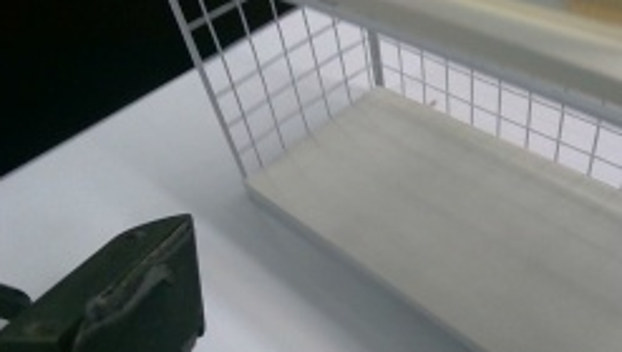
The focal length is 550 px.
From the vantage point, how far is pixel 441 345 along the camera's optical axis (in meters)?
0.308

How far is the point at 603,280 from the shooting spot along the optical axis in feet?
0.973

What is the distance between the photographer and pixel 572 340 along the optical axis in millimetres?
275

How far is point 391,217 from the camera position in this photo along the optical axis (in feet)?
1.216

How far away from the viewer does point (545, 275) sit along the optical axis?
308 mm

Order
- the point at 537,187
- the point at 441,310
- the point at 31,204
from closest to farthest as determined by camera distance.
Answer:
1. the point at 441,310
2. the point at 537,187
3. the point at 31,204

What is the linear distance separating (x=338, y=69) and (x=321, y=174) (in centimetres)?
15.9

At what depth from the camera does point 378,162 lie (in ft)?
1.356

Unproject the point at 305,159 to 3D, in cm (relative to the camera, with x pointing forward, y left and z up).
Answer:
(43.4, 0.2, 1.2)

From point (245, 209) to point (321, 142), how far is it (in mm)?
81

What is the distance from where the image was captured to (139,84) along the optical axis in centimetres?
78.8

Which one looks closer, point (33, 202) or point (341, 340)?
point (341, 340)

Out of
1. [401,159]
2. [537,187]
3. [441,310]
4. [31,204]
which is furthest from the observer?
[31,204]

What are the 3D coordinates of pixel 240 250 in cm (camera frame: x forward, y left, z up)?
(40.0, 4.9, -5.4)

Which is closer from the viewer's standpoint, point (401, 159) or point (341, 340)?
point (341, 340)

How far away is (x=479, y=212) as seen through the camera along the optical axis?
35.5 centimetres

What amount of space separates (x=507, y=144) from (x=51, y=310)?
1.238 ft

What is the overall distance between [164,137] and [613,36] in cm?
43.4

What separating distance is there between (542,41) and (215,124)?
0.395 metres

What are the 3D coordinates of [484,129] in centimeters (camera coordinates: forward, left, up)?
(42.3, -13.8, 3.7)

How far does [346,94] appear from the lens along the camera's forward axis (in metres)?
0.501

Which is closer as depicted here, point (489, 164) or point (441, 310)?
point (441, 310)

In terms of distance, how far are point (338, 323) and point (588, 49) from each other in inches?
9.22
